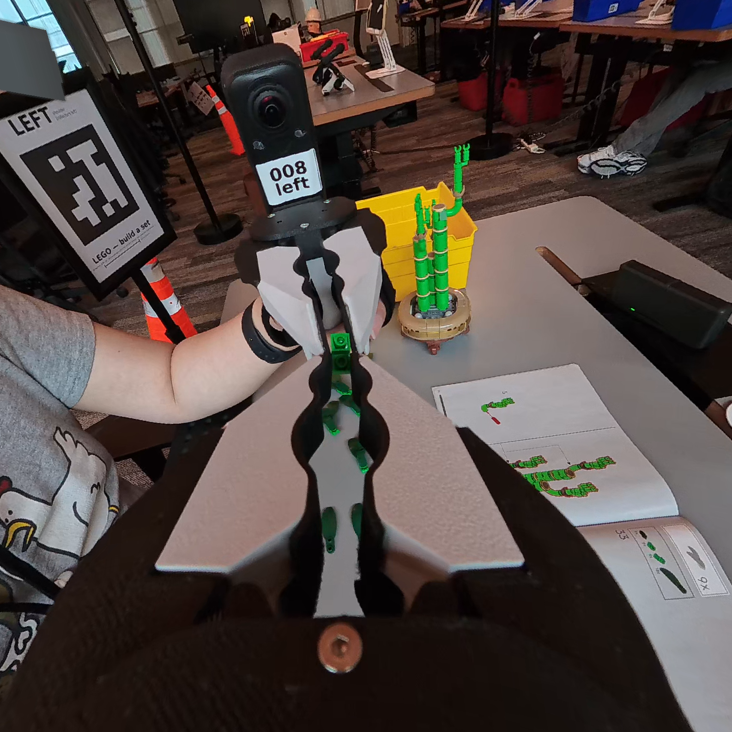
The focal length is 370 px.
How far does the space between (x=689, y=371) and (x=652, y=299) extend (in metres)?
0.10

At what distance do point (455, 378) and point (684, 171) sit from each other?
2.80 metres

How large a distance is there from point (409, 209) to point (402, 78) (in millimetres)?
1384

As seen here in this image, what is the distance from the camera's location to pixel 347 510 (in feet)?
1.24

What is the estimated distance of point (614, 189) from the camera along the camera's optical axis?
235.0 cm

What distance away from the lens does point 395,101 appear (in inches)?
59.79

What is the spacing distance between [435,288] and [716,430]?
1.071 ft

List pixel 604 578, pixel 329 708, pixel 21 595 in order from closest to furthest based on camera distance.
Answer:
pixel 329 708
pixel 604 578
pixel 21 595

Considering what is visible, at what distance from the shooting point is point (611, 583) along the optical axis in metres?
0.06

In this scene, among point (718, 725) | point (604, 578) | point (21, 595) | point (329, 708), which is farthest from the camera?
point (21, 595)

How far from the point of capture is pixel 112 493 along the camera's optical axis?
408 millimetres

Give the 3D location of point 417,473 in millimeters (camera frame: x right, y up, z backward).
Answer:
(11, -24, -82)

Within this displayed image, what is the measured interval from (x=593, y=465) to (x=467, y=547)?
14.52 inches

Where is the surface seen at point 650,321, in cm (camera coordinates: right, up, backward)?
(35.7, 5.3, -49.6)

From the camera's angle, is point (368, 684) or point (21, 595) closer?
point (368, 684)

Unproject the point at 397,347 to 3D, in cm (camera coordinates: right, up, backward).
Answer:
(4.3, 2.3, -55.3)

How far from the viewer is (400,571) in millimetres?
69

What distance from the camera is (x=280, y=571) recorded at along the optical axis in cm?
6.7

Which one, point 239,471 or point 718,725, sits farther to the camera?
point 718,725

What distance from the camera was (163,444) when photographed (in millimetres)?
574

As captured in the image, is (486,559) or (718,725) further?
(718,725)

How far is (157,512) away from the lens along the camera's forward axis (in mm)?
70

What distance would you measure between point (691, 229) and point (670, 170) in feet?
2.40
